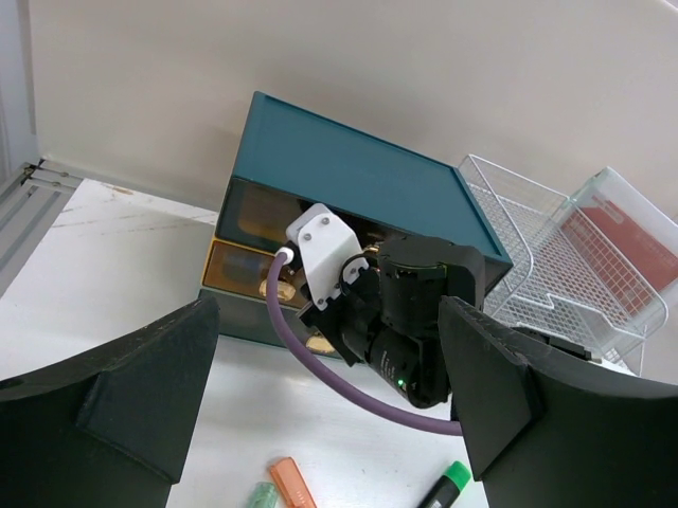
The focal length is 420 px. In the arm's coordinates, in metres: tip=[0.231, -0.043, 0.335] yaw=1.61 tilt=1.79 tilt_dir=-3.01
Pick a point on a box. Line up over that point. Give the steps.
Box: pixel (350, 159)
Going straight down, the gripper lands: below the picture
Offset right in the picture ≈ 0.056 m
Offset up in the picture ≈ 0.371 m
Picture right, in the arm's axes = (cos(yaw), sin(yaw)) = (cos(1.61), sin(1.61)) = (-0.039, 0.999)
Picture up, in the arm's axes = (-sin(yaw), cos(yaw)) = (-0.999, -0.039)
Move = offset right · picture right + offset up · picture up = 0.056 · (-0.039, 0.999) + 0.371 · (-0.999, -0.039) = (-0.373, 0.041) m
Target = tip + move = (0.231, -0.043) + (-0.373, 0.041) = (-0.142, -0.002) m
Length of the move = √((-0.373)² + 0.041²) = 0.375 m
Lined up before the move (within 0.02 m)? 0.375 ≥ 0.02, so no
